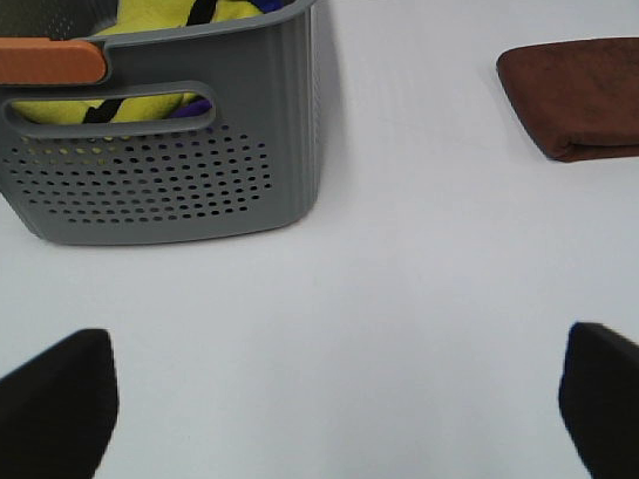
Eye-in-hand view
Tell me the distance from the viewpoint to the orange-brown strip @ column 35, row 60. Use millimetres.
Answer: 289 millimetres
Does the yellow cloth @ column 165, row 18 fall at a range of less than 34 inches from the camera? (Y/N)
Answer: Y
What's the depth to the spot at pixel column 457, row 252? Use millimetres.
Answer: 422 millimetres
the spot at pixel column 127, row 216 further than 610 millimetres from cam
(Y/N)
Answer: N
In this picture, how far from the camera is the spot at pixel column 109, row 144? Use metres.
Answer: 0.348 metres
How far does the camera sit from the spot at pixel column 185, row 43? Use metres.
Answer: 0.293 metres
